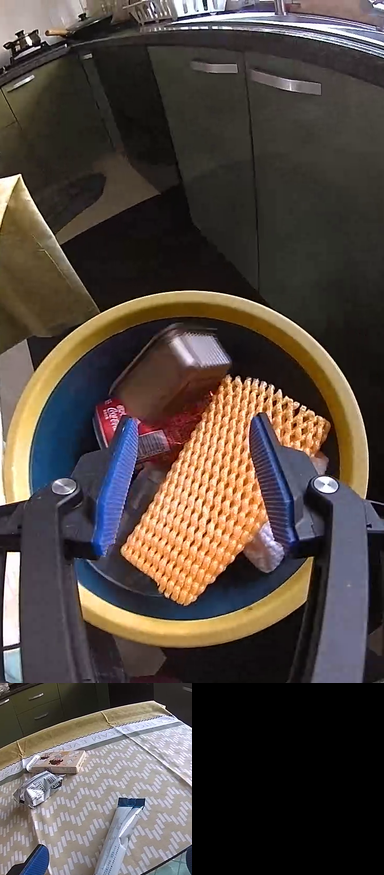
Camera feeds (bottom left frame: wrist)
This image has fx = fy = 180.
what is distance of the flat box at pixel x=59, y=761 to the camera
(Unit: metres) Roughly 0.333 metres.
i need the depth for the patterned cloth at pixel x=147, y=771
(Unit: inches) About 11.6 inches from the camera.
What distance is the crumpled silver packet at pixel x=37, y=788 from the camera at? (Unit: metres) It's 0.272 metres away.
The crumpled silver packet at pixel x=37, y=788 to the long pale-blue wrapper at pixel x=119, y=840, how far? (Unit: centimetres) roughly 15.9 centimetres
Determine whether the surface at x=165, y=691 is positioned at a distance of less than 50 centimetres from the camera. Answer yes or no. no
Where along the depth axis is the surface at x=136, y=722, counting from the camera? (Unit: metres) 0.454 metres or so.
